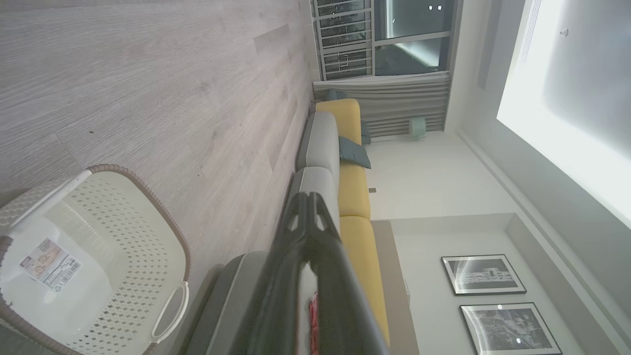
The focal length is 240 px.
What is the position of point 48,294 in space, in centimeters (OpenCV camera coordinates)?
(-43.0, 20.2, 36.3)

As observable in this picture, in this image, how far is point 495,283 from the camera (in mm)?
2525

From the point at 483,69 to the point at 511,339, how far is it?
3.712 meters

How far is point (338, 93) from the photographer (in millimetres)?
3979

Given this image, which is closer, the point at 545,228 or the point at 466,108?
the point at 545,228

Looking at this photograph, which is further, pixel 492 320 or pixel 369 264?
pixel 492 320

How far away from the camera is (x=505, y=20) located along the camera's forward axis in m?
3.240

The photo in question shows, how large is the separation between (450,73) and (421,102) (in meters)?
0.630

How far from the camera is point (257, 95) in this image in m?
1.430

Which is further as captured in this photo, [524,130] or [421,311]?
[524,130]

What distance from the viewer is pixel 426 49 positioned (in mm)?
4202

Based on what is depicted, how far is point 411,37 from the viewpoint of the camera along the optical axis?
4.087m

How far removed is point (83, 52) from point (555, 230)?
397.8 centimetres

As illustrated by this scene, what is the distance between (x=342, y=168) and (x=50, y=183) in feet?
9.400

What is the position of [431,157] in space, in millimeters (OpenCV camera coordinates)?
(1948, -210, 3962)

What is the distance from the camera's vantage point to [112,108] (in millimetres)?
522

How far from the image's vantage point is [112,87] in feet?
1.718

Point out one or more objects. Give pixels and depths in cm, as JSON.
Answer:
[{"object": "teal cushion", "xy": [352, 152], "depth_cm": 319.2}, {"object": "white wall", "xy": [434, 173], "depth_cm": 359.0}]
